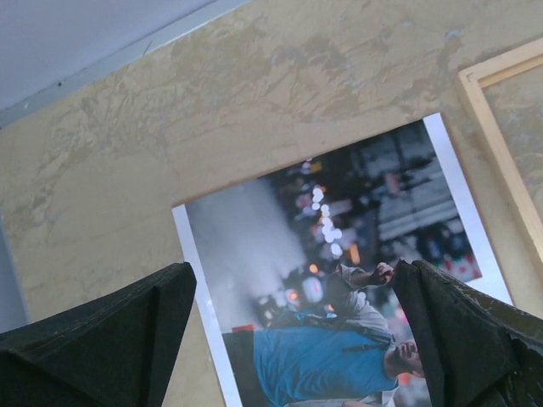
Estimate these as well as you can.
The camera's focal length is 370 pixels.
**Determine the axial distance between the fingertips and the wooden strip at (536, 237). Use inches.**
It's 5 inches.

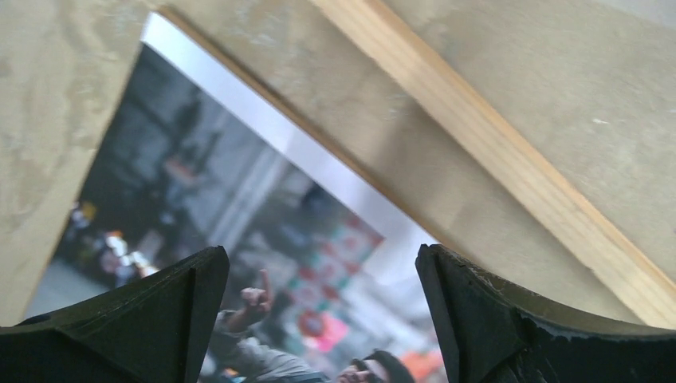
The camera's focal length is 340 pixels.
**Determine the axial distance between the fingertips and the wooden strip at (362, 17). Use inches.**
It's 3 inches.

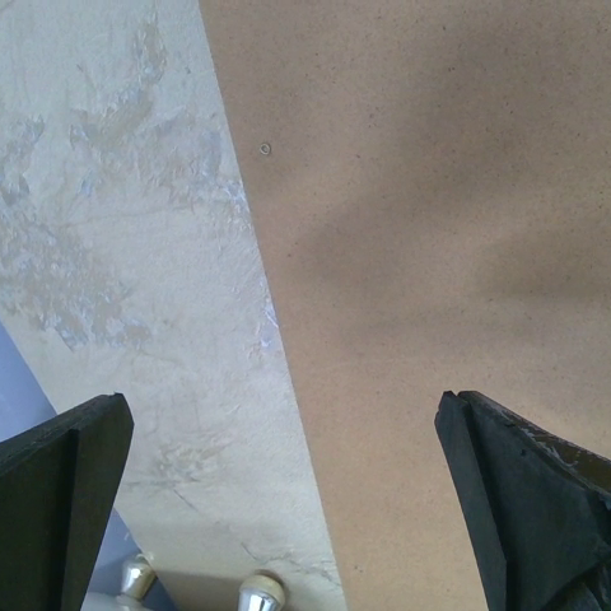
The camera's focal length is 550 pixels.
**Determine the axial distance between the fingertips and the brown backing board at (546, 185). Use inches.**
It's 2 inches.

